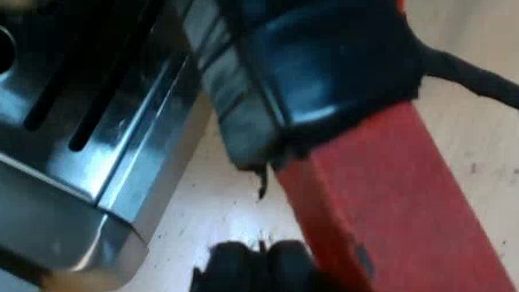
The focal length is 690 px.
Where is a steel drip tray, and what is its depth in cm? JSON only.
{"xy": [31, 137], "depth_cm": 22.2}
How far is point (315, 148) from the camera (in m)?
0.10
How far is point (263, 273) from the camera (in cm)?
10.6
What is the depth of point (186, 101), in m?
0.24
